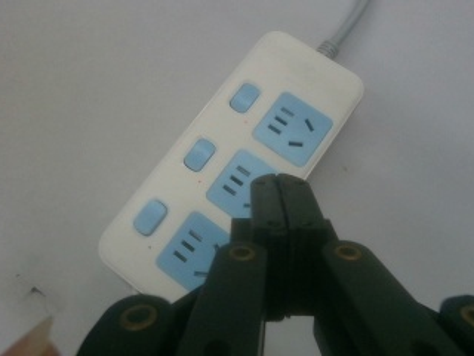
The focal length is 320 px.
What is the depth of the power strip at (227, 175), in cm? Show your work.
Actual size ≈ 16.4 cm
Edges: (136, 287), (325, 56)
Apparent size = √((325 − 136)² + (287 − 56)²) = 298 px
Distance from the camera = focal length × actual size ÷ apparent size = 320 × 16.4 ÷ 298 = 17.6 cm
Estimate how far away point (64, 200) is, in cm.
20.1
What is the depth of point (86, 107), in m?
0.216
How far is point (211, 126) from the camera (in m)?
0.181
